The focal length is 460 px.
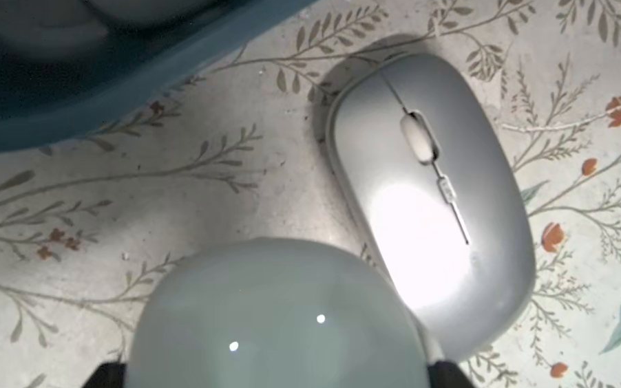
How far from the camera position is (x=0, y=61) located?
118mm

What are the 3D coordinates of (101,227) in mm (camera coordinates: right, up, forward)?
(-67, -10, 146)

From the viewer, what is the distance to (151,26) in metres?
0.125

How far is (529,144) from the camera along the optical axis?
0.195 metres

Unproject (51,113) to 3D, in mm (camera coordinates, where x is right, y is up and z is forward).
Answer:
(-46, 13, 76)

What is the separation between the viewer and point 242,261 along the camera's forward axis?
0.284 feet

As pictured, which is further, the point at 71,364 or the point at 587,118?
the point at 587,118

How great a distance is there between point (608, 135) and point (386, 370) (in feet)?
0.569

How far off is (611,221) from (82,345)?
0.217 m

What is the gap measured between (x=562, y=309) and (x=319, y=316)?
17.4 centimetres

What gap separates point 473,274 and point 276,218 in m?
0.069

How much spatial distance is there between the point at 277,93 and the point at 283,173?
0.086 feet

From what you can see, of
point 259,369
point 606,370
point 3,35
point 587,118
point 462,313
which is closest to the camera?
point 259,369

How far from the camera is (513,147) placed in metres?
0.192

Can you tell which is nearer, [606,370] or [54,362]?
[54,362]

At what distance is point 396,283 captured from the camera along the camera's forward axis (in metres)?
0.163

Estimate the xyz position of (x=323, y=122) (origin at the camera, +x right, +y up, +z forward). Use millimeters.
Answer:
(4, 24, 163)

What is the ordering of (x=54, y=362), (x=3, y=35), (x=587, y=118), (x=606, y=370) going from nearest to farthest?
1. (x=3, y=35)
2. (x=54, y=362)
3. (x=587, y=118)
4. (x=606, y=370)

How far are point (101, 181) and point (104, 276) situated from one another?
1.16 inches

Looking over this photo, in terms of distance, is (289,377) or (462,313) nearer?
(289,377)

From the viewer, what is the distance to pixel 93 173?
141 mm

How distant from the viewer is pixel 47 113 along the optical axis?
0.076m

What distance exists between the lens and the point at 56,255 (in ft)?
0.471
